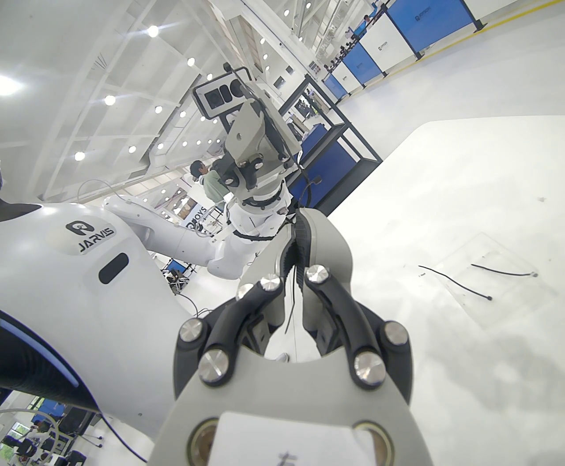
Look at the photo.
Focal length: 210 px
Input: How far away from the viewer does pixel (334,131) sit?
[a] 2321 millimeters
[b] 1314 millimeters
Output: b
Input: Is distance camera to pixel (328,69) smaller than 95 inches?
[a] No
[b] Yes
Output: a
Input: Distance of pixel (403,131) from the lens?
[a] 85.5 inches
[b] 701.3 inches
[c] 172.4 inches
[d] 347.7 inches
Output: a
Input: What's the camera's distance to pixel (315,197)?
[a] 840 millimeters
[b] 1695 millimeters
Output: b
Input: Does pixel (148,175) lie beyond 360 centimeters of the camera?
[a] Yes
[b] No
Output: a
